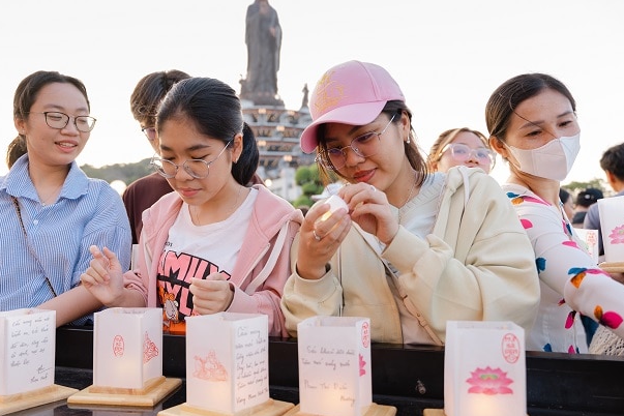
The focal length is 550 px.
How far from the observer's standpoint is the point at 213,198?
1529 mm

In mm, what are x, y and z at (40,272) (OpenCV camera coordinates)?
(-771, 184, 1526)

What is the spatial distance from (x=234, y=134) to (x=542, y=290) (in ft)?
2.89

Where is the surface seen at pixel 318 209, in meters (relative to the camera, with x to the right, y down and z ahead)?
(0.01, 0.00, 1.09)

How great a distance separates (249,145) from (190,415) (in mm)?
886

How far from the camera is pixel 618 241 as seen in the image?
2197 mm

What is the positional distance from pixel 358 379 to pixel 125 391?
0.46 m

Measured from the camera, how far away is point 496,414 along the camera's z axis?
0.82 m

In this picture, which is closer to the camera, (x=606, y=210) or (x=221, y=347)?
(x=221, y=347)

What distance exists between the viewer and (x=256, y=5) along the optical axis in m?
14.1

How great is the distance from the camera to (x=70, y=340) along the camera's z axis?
1298 mm

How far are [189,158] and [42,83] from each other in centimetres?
63

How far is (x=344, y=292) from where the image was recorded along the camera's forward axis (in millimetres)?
1271

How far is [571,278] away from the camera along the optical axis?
120cm

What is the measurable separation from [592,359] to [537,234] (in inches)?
18.4

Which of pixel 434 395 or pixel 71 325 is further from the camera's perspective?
pixel 71 325

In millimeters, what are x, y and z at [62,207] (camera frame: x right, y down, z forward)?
(-735, -2, 1586)

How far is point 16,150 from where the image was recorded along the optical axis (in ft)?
6.47

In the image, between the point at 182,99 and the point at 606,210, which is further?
the point at 606,210

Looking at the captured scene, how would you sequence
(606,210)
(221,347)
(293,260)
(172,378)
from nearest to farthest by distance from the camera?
(221,347), (172,378), (293,260), (606,210)

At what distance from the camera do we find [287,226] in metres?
1.41

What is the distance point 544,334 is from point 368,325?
2.17ft

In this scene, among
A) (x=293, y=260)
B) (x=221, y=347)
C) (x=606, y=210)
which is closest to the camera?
(x=221, y=347)
